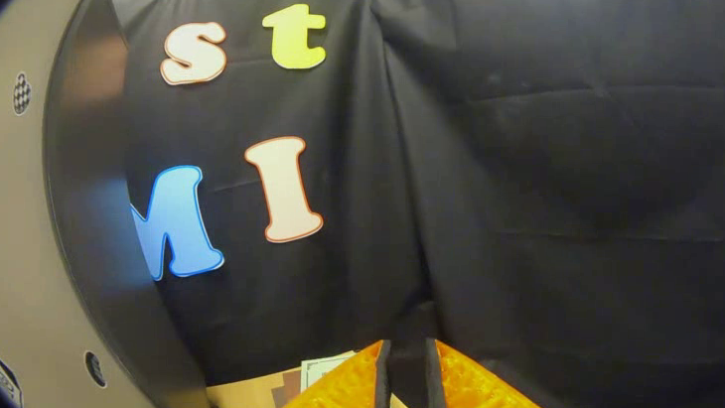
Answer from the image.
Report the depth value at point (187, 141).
approximately 73.8 cm
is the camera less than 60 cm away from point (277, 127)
nope
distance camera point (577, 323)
approximately 58.0 cm
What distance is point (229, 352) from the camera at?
approximately 76.0 cm
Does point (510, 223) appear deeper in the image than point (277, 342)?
nope
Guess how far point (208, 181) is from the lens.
approximately 76.7 cm
